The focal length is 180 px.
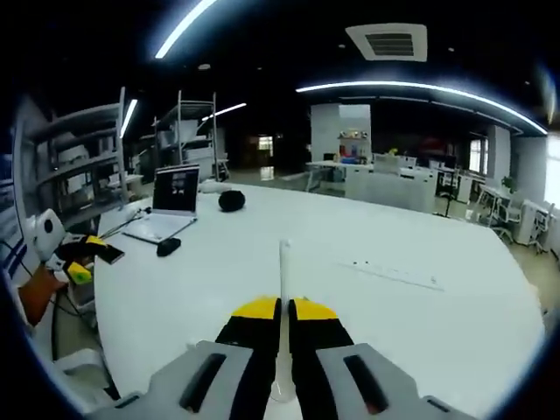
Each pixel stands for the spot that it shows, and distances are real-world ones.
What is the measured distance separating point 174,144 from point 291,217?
2.39 meters

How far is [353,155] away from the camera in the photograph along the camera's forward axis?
3616 mm

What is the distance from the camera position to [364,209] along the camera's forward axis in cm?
83.2

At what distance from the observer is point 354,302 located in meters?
0.32

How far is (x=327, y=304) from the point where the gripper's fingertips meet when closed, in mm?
248

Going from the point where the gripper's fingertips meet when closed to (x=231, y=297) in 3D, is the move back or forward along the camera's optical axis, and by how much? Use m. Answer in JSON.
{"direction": "forward", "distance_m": 0.221}

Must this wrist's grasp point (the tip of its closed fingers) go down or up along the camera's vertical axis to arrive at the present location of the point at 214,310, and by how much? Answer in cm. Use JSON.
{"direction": "down", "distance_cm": 14.2}

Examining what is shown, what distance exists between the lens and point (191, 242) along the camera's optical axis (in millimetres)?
574

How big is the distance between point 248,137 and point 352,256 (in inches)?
217.21

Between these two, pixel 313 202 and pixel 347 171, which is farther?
pixel 347 171

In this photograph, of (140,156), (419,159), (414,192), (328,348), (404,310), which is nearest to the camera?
(328,348)

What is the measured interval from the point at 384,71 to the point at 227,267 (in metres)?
3.59

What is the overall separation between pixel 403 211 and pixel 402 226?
205 millimetres

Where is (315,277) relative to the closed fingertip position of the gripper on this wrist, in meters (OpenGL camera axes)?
(0.061, -0.101, -0.281)

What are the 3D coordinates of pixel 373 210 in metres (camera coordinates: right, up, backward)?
(0.427, 0.003, -0.818)

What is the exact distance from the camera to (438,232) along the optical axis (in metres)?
0.55

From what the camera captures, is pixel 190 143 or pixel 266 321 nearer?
pixel 266 321

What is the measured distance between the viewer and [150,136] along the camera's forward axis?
436.7 cm

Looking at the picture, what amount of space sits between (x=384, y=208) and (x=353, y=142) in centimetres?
321.3

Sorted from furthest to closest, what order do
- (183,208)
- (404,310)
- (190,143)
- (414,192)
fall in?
(190,143) → (414,192) → (183,208) → (404,310)

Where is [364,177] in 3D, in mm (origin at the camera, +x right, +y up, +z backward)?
(477, 201, -1017)

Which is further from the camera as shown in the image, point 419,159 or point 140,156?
point 140,156

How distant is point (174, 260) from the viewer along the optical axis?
46.8cm

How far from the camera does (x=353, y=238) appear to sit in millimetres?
579

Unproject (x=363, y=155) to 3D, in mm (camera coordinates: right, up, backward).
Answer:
(1661, 1167, -3504)

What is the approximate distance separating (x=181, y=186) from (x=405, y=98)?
17.174 feet

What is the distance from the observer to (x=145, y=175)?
14.899 feet
